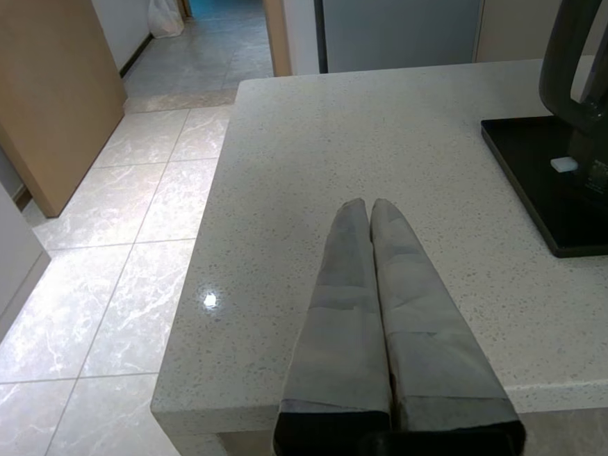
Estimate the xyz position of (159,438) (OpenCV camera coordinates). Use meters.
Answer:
(-0.387, 0.565, 1.217)

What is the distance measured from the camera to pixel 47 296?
168.1 cm

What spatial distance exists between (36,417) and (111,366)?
23.2 cm

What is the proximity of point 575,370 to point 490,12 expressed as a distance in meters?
1.851

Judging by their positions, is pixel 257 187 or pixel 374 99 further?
pixel 374 99

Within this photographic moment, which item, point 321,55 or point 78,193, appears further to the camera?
point 78,193

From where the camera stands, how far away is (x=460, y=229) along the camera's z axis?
454 mm

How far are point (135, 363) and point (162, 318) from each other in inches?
7.10

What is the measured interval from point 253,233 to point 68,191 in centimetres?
197.8

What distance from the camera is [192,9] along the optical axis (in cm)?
467.9

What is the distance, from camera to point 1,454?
1.245m

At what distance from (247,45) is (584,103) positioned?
144.49 inches

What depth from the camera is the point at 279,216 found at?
1.641ft

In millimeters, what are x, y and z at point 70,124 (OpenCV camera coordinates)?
(-1120, -499, 2239)

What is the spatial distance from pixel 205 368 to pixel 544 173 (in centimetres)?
41.0

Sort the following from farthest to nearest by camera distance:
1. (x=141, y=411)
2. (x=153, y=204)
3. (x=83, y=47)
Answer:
(x=83, y=47) → (x=153, y=204) → (x=141, y=411)

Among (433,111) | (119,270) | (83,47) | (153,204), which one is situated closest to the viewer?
(433,111)

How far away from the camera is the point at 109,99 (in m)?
2.722

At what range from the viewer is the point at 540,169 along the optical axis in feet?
1.636

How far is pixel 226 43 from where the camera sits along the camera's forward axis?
380.3 centimetres

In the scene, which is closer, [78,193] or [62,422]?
[62,422]

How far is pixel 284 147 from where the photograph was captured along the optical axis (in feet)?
2.023

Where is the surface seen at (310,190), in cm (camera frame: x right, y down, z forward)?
(0.8, -4.4, 53.2)
